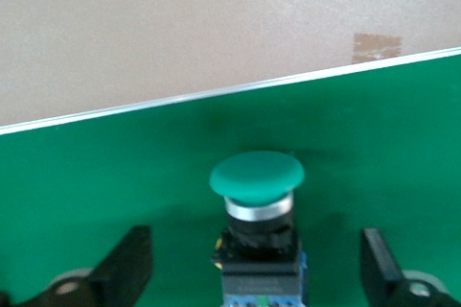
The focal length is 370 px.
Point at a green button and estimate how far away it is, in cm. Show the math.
Location: (255, 178)
Edge pixels: (210, 183), (304, 174)
Span in the image = sqrt((304 - 210)^2 + (183 - 174)^2) = 94 px
Real span ≈ 4.1 cm
Distance = focal length * real span / span in the image = 370 * 4.1 / 94 = 16.1 cm
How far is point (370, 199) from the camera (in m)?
0.170
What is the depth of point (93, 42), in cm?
23.9
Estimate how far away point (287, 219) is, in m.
0.153
